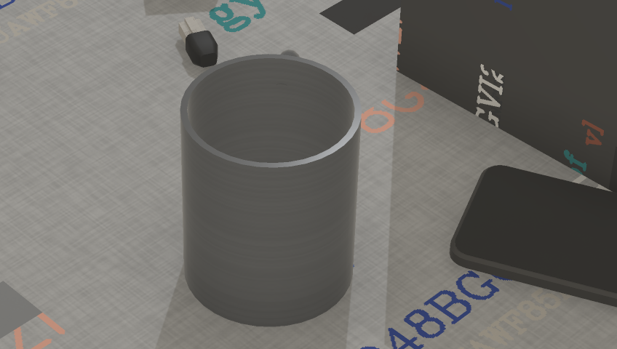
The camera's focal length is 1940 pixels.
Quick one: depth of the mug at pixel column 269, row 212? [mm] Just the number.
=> 820
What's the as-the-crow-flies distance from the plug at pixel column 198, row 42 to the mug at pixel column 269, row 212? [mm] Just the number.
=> 204
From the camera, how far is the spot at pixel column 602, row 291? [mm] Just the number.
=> 876
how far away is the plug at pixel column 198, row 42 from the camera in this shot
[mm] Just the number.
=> 1001
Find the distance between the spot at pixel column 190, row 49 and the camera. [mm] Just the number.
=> 1002
